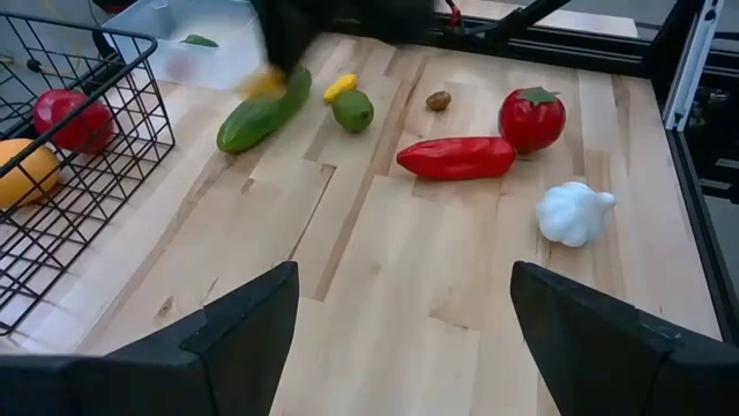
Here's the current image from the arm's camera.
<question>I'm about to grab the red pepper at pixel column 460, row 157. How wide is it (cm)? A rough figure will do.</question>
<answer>about 4 cm</answer>
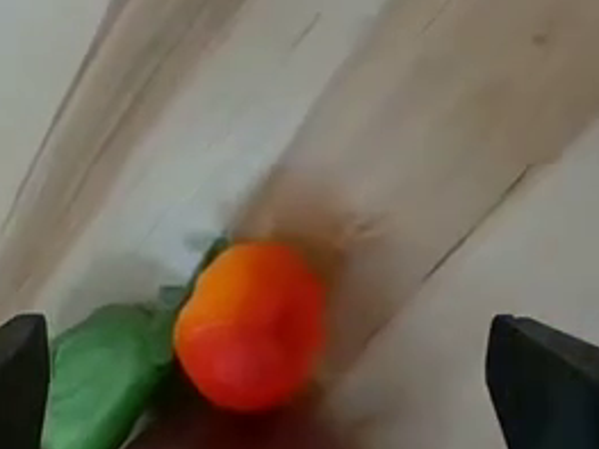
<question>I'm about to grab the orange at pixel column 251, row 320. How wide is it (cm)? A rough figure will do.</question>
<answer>about 3 cm</answer>
